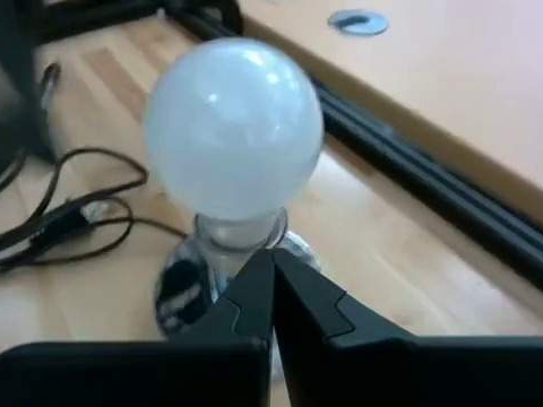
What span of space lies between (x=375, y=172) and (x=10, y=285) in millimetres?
267

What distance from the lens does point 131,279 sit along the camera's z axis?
8.81 inches

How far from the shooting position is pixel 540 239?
0.780 ft

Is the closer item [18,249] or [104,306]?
[104,306]

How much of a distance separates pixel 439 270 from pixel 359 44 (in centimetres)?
29.5

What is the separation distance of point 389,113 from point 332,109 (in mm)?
66

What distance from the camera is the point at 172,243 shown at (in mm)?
243

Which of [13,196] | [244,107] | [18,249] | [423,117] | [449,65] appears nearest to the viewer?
[244,107]

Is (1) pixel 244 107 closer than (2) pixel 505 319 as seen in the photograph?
Yes

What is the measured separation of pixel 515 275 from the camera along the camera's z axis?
24.0 centimetres

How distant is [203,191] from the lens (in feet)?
0.422

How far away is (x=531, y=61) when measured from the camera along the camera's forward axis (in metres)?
0.419

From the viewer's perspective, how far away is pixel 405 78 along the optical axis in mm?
382

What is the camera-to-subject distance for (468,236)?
257mm

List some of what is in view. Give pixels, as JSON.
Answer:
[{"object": "round silver socket", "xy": [215, 284]}]

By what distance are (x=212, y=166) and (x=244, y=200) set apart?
17 mm

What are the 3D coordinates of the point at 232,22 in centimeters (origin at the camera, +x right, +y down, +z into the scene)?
(-5.1, -23.8, 47.8)

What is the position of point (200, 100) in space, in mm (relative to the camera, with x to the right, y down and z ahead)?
(-23, -33, 118)
